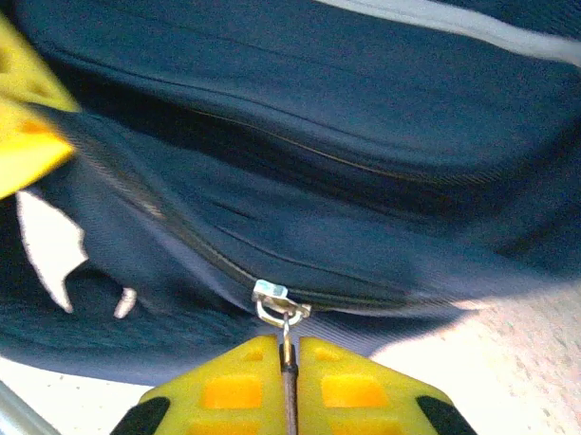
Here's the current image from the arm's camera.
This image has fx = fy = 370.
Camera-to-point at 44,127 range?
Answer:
It's about 10.5 centimetres away.
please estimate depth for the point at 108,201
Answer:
The camera is 11.6 centimetres from the point at 108,201.
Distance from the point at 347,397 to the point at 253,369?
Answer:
They're about 1.9 centimetres apart.
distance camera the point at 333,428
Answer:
The camera is 5.6 centimetres from the point at 333,428.
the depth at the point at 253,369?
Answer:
It's roughly 7.3 centimetres from the lens.
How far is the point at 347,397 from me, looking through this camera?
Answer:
Around 7.2 centimetres.
